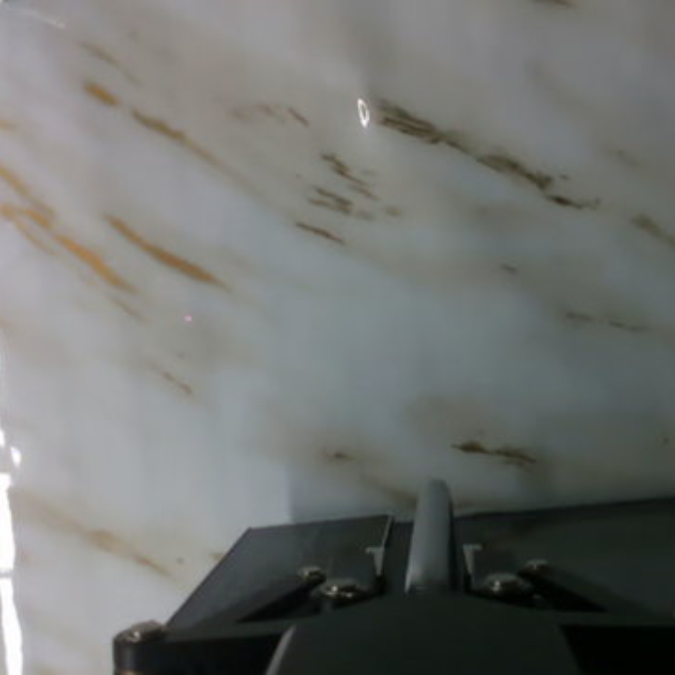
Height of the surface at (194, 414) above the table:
0.0 in.
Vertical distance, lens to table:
18.4 in.
